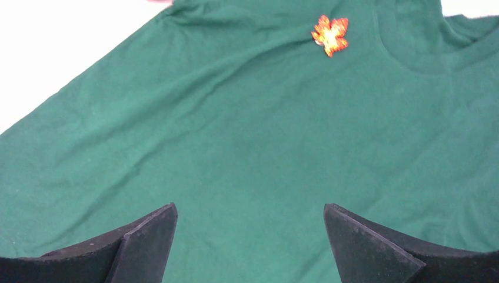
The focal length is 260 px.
Is the tiny orange-red leaf-shaped brooch farther than 40 centimeters from the gripper's fingertips by straight-line distance? Answer: No.
Horizontally in the photo, is the path from the tiny orange-red leaf-shaped brooch to the garment at [245, 128] to the right or to the left? Answer: Left.
Does the garment at [245, 128] need to move down or up in the image so that it reaches the tiny orange-red leaf-shaped brooch? Answer: Up.
